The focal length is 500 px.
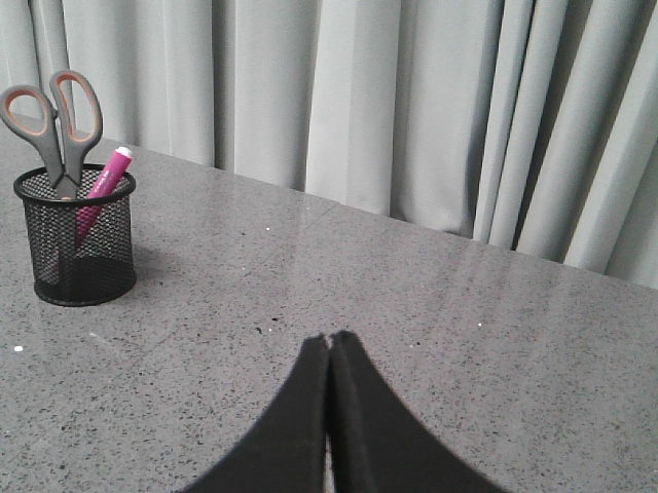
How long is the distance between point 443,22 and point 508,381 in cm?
42.6

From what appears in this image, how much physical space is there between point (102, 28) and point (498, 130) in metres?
0.588

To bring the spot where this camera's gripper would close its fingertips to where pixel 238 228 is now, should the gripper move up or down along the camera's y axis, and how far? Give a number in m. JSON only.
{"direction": "up", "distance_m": 0.040}

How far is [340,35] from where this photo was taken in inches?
24.63

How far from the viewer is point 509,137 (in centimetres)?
61.1

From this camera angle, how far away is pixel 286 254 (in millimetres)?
555

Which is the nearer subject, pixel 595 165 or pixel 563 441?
pixel 563 441

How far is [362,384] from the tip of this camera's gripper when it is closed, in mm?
31

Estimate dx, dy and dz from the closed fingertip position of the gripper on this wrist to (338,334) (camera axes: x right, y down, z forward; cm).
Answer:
(0.4, 5.2, 30.9)

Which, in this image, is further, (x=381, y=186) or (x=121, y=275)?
(x=381, y=186)

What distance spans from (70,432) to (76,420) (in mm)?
10

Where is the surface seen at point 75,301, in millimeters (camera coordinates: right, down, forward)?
(-214, 55, 422)

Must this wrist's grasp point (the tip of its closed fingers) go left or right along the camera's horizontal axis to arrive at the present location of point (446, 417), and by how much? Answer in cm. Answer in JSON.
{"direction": "right", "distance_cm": 8.0}

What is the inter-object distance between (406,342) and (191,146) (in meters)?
0.496

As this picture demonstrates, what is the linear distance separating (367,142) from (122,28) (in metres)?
0.420

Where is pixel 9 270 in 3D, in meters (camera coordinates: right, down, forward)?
(-0.291, 0.031, 0.458)

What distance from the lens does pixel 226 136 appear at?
76.8 cm

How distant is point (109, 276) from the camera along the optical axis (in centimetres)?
43.4

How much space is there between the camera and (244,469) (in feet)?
0.214

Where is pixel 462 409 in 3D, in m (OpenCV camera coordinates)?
(0.094, 0.127, 0.371)

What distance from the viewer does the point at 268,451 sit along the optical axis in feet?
0.228

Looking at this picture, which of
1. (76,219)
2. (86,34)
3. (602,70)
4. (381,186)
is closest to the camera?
(76,219)

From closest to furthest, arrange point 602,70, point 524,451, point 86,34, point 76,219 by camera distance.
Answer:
1. point 524,451
2. point 76,219
3. point 602,70
4. point 86,34

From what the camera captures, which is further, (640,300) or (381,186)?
(381,186)

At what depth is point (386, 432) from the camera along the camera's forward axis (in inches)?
2.89

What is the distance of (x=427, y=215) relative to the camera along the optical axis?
27.66 inches

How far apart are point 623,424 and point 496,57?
42.0cm
